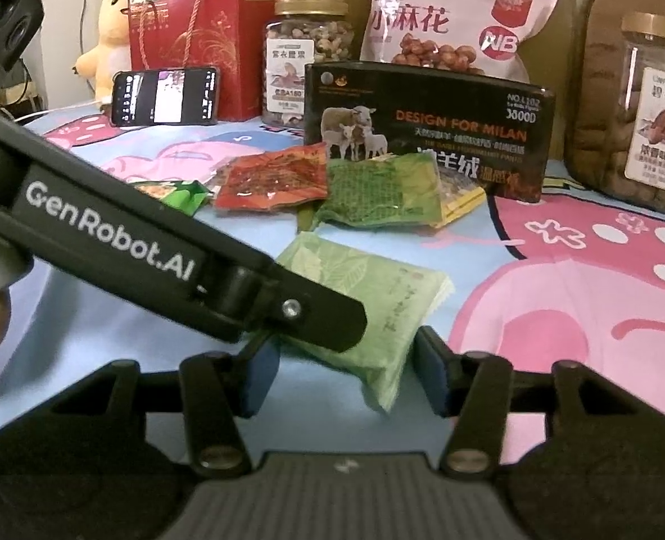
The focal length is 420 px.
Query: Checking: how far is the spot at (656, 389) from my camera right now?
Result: 13.5 centimetres
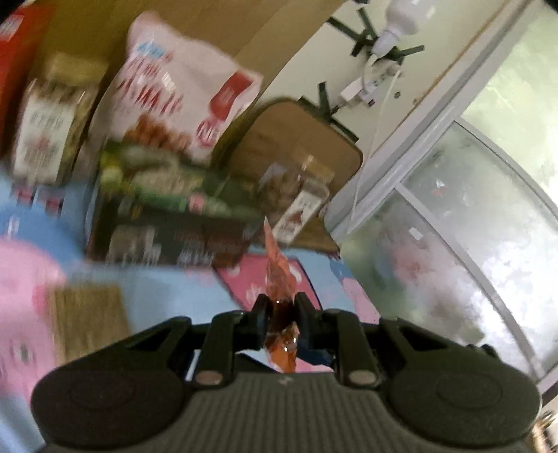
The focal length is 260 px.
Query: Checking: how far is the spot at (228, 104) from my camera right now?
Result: 36.2 centimetres
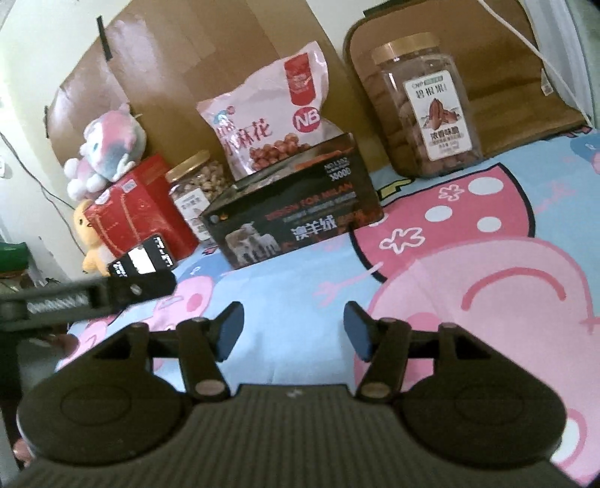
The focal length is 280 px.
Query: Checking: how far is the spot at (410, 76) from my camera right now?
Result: 25.3 centimetres
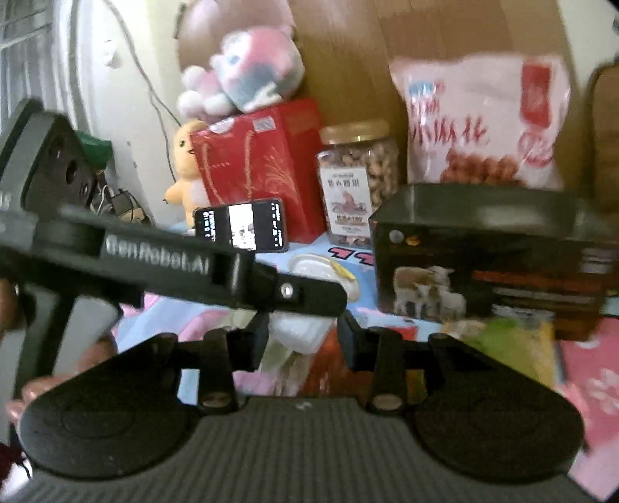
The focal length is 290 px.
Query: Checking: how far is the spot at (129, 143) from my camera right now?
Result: 64.9 centimetres
